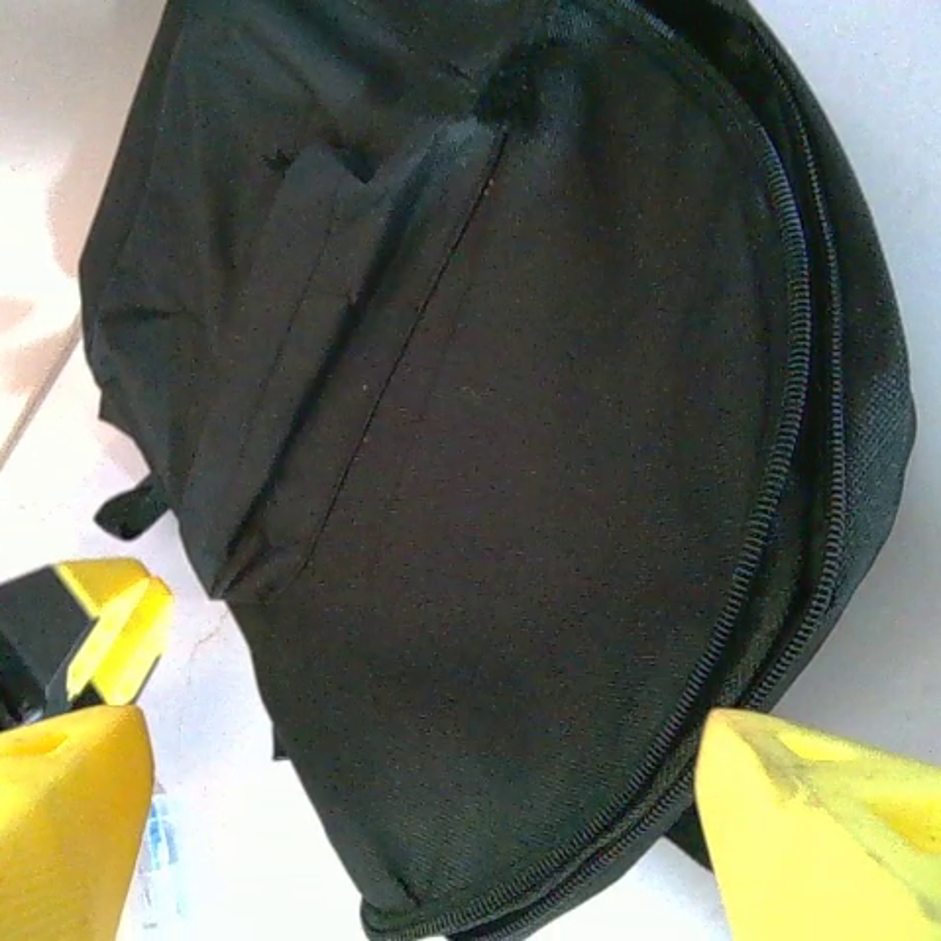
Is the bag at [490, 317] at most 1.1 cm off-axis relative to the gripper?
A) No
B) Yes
A)
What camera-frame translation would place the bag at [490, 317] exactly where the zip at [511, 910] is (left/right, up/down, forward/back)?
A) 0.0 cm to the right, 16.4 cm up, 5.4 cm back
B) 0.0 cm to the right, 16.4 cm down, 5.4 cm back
B)
